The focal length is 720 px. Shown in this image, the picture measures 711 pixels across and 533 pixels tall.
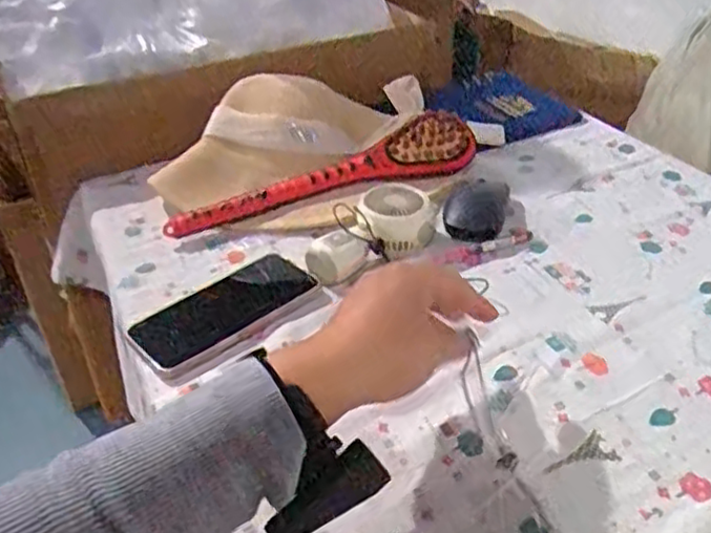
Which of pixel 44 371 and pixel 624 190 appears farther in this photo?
pixel 44 371

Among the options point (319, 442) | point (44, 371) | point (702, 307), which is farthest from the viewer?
point (44, 371)

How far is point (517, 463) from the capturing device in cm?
46.0

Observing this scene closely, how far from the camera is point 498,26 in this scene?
1573 millimetres

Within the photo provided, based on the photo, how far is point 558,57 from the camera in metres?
1.617

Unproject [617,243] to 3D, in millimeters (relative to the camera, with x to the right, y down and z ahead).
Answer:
(243, -21, 668)

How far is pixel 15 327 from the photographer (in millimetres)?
2041

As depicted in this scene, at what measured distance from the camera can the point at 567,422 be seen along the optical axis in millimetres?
488

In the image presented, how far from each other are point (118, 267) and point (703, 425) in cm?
52.0

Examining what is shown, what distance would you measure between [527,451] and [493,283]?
0.189 m

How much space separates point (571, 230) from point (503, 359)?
0.204 m

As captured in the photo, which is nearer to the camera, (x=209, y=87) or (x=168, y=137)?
(x=209, y=87)

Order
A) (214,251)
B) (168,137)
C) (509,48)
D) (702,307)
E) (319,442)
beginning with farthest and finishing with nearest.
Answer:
1. (509,48)
2. (168,137)
3. (214,251)
4. (702,307)
5. (319,442)

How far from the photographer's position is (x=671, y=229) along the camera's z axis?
2.258 feet

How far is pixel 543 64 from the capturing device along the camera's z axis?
1611mm

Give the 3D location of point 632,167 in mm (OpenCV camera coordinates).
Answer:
(307, -110, 796)

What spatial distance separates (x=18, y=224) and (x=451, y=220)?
1372 mm

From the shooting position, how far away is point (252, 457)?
1.188 ft

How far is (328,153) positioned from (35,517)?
56.3cm

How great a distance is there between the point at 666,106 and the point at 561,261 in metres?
0.674

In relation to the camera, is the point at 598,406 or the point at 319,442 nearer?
the point at 319,442

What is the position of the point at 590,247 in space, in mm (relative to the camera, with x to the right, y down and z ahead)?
(219, -18, 670)

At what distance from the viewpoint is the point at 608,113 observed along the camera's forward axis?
1668mm
